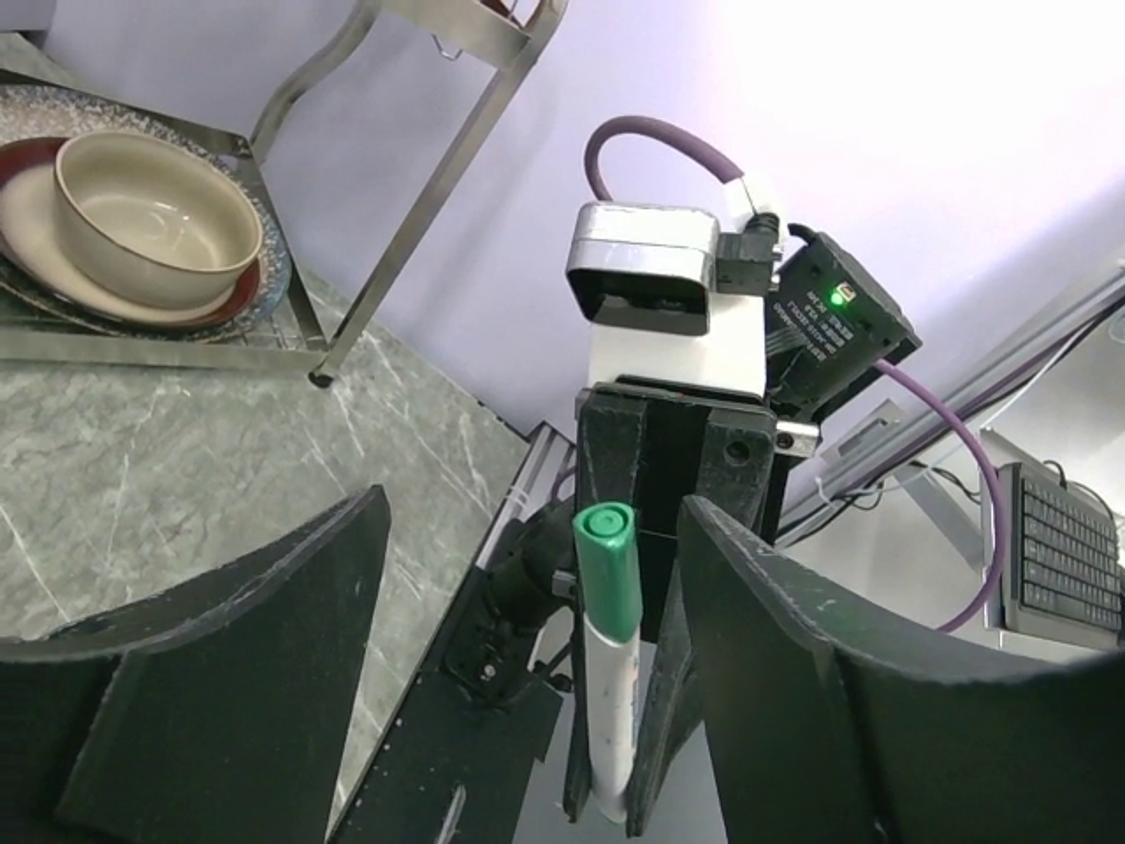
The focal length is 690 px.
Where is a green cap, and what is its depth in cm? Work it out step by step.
Pixel: (603, 526)
Opposite edges: (581, 576), (639, 570)
Apparent size = √((639 - 581)² + (576 - 570)²) = 58 px
Physical size ≈ 1.2 cm
Depth = focal length × physical size / apparent size = 690 × 1.2 / 58 = 14.3 cm
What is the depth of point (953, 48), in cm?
60.5
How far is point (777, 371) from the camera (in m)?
0.277
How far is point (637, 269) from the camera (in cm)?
19.1
